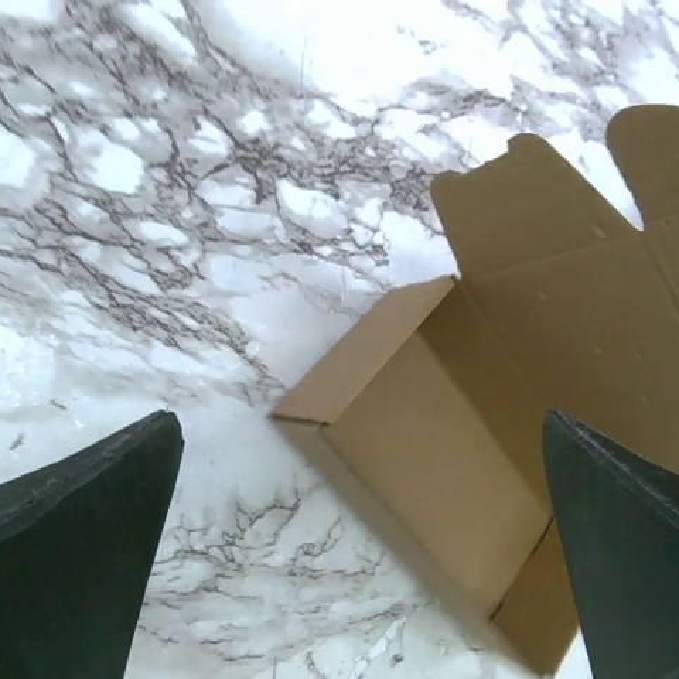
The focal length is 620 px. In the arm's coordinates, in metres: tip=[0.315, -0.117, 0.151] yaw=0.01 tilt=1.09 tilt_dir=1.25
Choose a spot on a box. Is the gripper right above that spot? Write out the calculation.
Box: pixel (672, 331)
Spot straight below the gripper: (200, 424)
Gap right in the picture ~ 0.125 m
Gap up in the picture ~ 0.032 m
Picture right, in the arm's axes = (cos(yaw), sin(yaw)) = (cos(0.01), sin(0.01)) = (1.000, 0.010)
Picture up, in the arm's axes = (-sin(yaw), cos(yaw)) = (-0.010, 1.000)
Move = gap right * picture right + gap up * picture up = 0.125 * (1.000, 0.010) + 0.032 * (-0.010, 1.000) = (0.125, 0.033) m
Goal = tip + move = (0.315, -0.117) + (0.125, 0.033) = (0.440, -0.084) m
Distance to move = sqrt(0.125**2 + 0.033**2) = 0.129 m
Lined up (within 0.02 m)? 0.129 >= 0.02, so no
